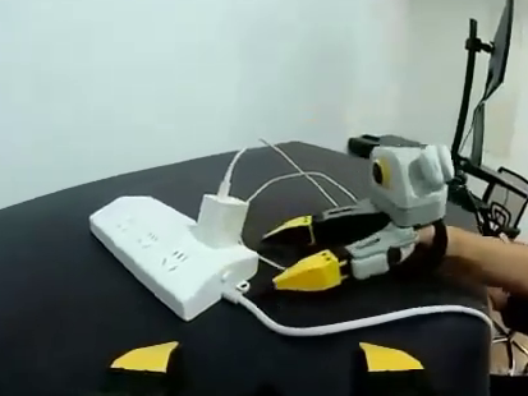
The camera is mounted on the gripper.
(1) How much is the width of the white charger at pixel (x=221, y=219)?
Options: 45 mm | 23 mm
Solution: 45 mm
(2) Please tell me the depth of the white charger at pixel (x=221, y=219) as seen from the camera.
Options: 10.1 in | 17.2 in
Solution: 10.1 in
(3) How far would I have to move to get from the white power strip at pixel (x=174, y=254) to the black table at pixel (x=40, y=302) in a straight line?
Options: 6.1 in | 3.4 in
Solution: 6.1 in
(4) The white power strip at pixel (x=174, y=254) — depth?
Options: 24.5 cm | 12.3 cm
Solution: 24.5 cm
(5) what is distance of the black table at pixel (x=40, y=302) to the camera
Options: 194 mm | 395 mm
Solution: 194 mm
